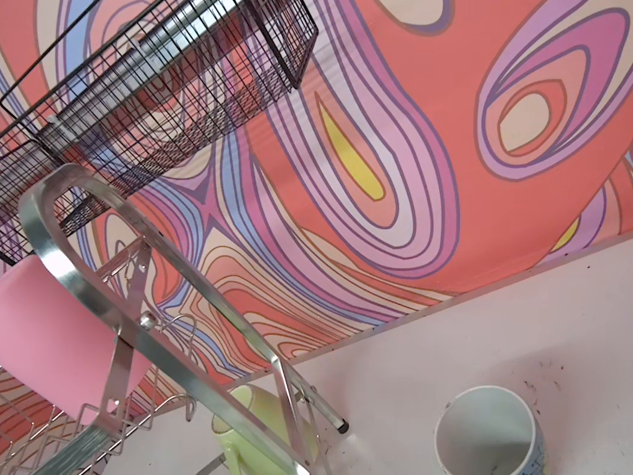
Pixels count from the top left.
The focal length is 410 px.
Between the point at (151,70) and the point at (247,212), the more distant from the lens is the point at (247,212).
The point at (321,325) sits 0.684 metres from the camera.
The estimated depth of the point at (530,57) from the camera is 0.435 metres.
Along the camera's viewing axis, the point at (118,362) is 0.221 metres out.
A string stretched from the point at (321,325) to the point at (339,296) would measure 0.071 metres.
By my estimate, the point at (339,296) is 0.646 metres from the camera.
